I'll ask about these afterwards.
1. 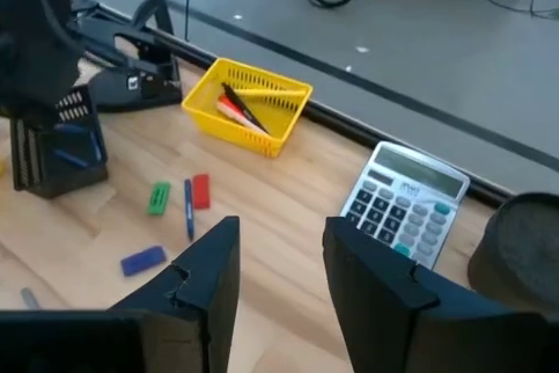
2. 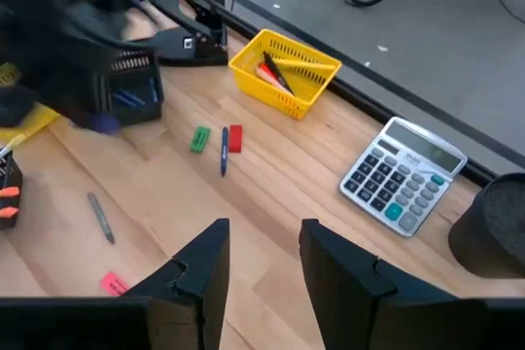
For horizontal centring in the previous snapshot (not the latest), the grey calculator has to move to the left.
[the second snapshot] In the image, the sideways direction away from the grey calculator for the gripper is left.
